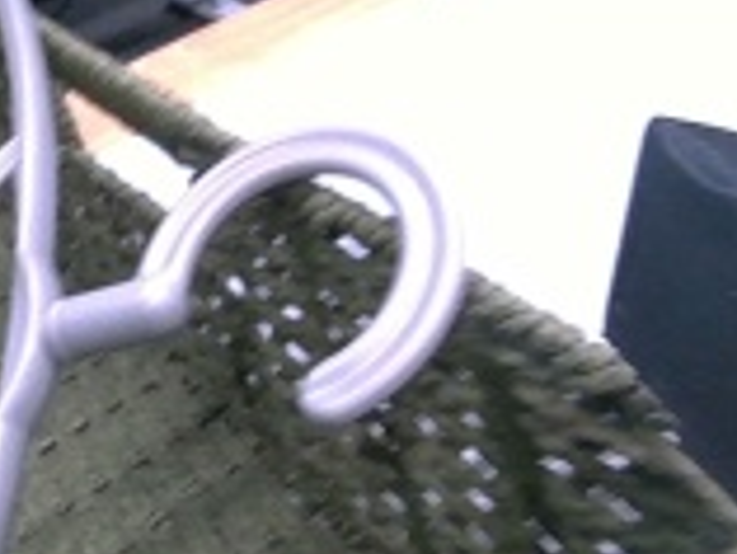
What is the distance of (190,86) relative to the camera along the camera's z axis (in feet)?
1.695

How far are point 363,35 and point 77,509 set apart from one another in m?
0.304

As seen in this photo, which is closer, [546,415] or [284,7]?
[546,415]

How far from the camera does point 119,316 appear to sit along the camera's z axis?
191 mm

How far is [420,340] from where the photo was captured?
0.555 feet

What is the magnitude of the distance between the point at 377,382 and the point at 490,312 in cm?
2.3

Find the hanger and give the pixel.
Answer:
(21, 284)

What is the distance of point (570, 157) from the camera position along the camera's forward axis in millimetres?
419

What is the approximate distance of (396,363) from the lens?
0.550 ft

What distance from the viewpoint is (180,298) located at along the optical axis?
0.194 metres

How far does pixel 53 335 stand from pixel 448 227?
7.7 cm

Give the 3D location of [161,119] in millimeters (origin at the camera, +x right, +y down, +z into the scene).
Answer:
(-49, -37, 237)

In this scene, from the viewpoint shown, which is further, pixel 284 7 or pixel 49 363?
pixel 284 7

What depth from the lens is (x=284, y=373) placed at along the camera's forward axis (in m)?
0.263

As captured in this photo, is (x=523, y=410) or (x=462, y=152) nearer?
(x=523, y=410)

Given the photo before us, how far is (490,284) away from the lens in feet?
0.583

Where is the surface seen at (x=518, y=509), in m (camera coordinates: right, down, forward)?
(0.026, 0.043, 0.203)

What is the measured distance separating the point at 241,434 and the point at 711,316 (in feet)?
0.748
